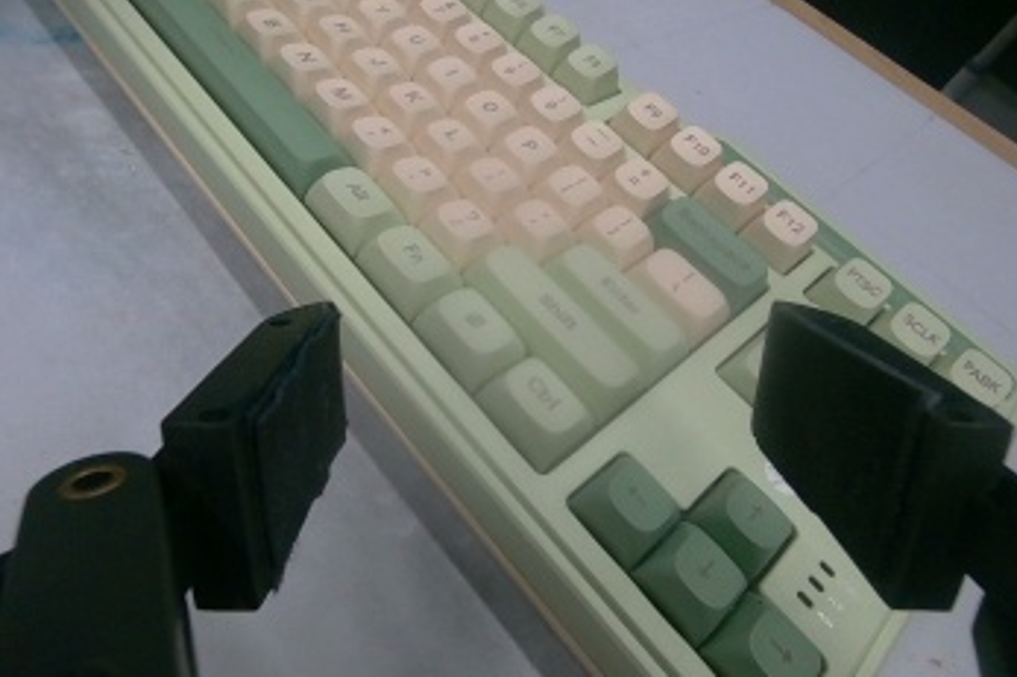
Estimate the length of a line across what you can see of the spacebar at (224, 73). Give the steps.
Real span ~ 1.7 cm
Edges: (206, 90), (250, 52)
Span in the image = sqrt((250 - 206)**2 + (90 - 52)**2) = 58 px
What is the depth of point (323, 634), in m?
0.127
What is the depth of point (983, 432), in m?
0.066
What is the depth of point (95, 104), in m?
0.196
